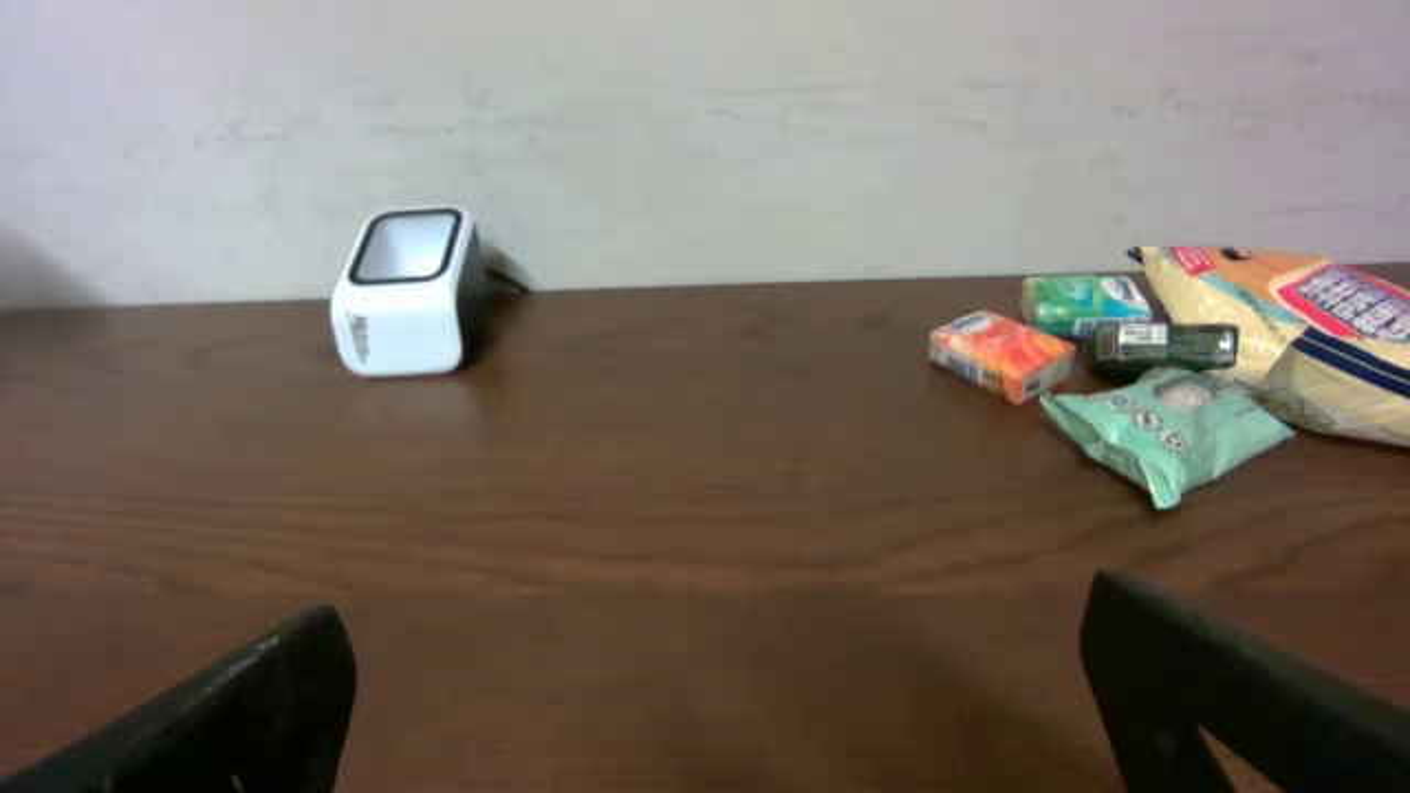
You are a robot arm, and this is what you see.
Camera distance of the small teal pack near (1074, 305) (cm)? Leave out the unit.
47.3
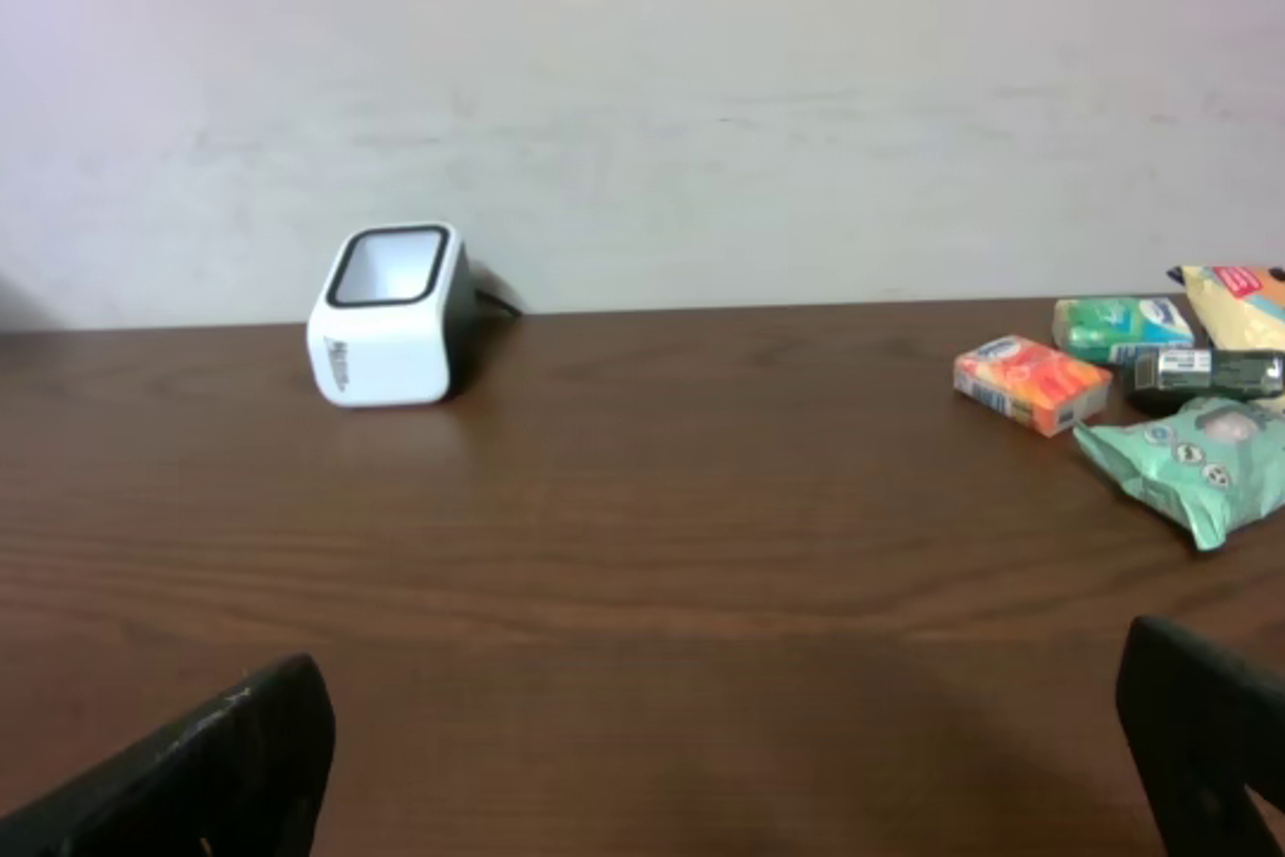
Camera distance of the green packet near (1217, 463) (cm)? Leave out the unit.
35.3
